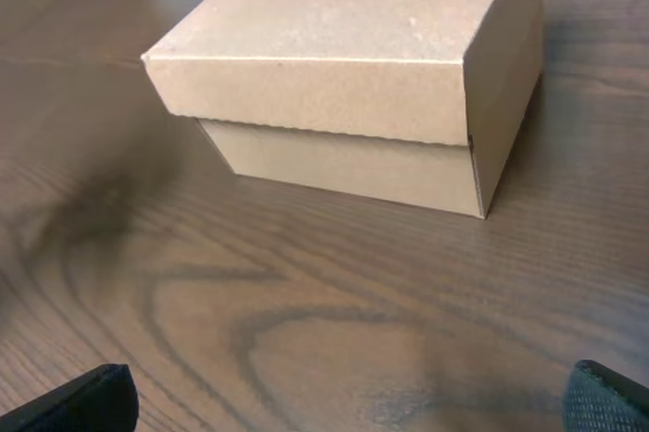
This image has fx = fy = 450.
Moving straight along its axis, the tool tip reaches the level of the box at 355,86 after 13.9 cm.
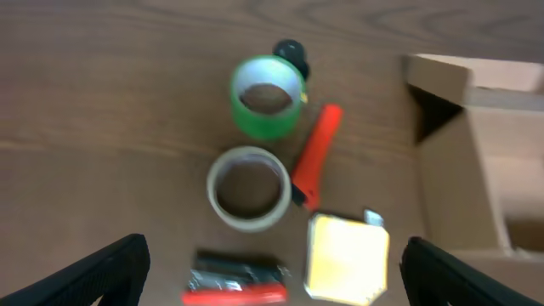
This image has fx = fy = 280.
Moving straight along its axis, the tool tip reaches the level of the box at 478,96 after 21.6 cm.
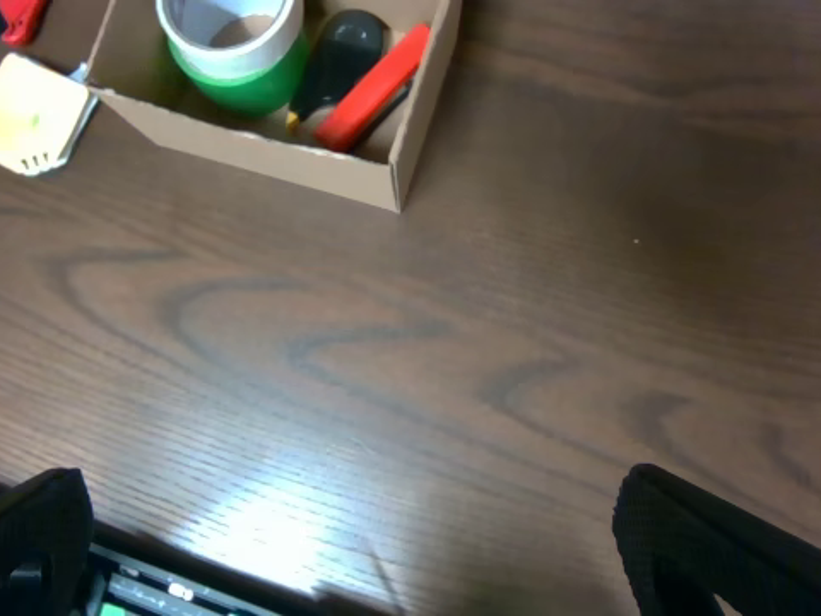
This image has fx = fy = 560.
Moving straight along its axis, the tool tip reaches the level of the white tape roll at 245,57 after 27.3 cm.
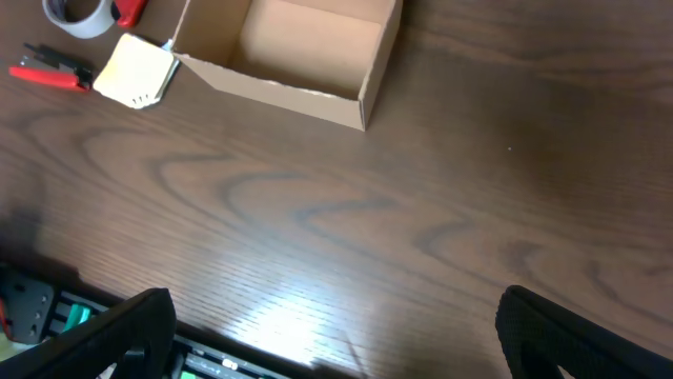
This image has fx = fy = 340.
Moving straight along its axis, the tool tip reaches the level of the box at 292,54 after 36.6 cm.
